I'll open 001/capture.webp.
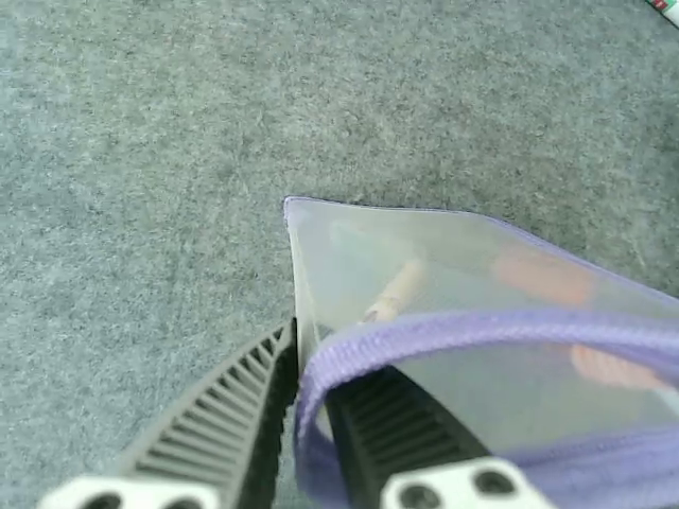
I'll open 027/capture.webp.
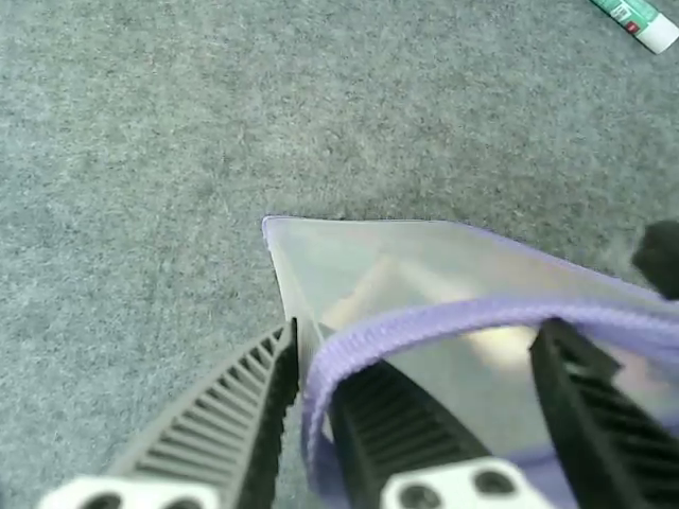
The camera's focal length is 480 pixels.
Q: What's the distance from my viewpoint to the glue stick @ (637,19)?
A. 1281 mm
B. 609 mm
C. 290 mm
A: C
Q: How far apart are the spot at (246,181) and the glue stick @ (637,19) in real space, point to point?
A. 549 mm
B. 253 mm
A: B
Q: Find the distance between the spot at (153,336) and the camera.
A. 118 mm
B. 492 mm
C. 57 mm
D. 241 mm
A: D
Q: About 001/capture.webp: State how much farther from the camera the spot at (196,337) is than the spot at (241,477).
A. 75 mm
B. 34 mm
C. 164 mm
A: C
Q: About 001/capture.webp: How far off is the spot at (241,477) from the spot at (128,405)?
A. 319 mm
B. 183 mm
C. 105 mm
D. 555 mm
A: B
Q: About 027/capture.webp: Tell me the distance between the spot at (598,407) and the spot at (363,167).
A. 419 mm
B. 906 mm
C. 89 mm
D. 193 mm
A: D
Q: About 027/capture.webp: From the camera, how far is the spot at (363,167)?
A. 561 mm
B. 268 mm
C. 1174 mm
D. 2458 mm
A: B
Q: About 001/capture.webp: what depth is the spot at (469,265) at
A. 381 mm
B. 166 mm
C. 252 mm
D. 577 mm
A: C
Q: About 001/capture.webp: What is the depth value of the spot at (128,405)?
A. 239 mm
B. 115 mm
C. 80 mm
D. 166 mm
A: A
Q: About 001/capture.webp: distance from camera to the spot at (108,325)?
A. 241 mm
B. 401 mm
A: A
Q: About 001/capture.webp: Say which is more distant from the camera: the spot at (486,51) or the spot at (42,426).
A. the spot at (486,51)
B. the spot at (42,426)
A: A
